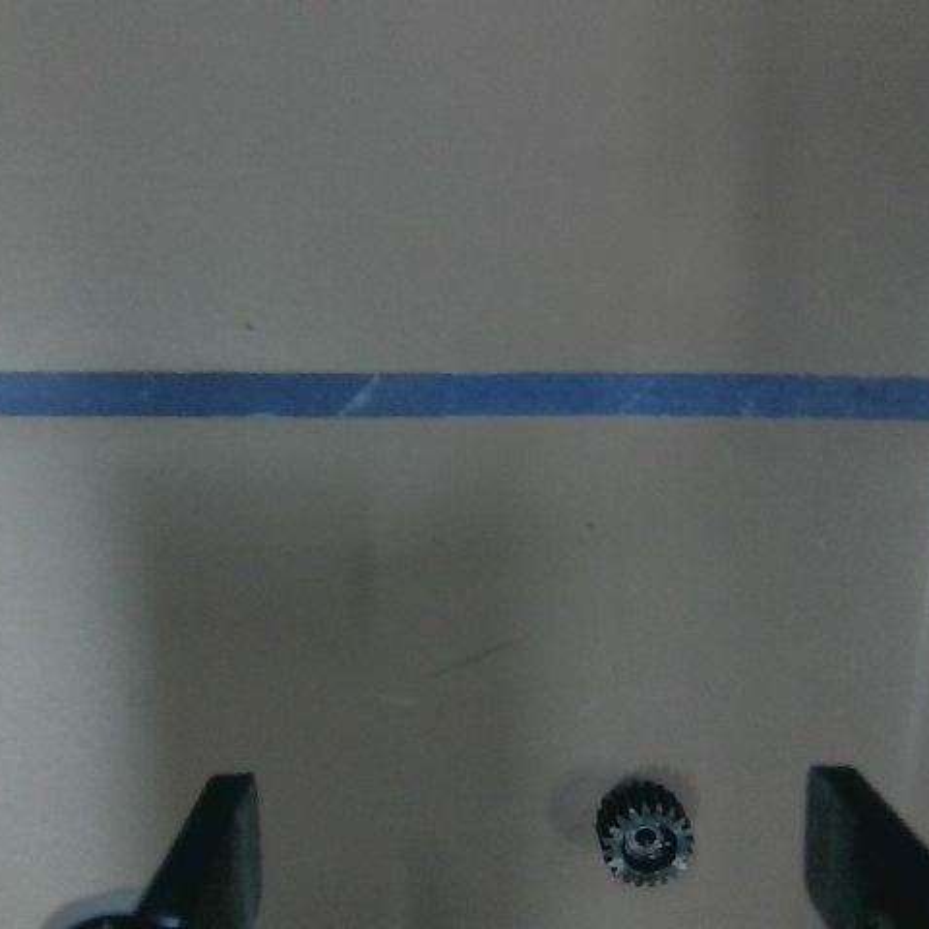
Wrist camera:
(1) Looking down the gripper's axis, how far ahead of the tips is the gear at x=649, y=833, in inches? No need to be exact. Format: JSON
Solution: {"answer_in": 2}
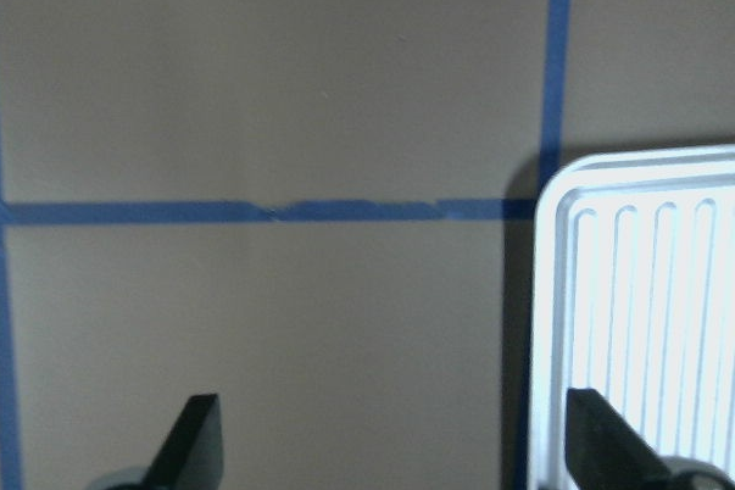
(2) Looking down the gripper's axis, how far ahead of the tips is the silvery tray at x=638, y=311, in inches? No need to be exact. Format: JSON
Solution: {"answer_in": 5}
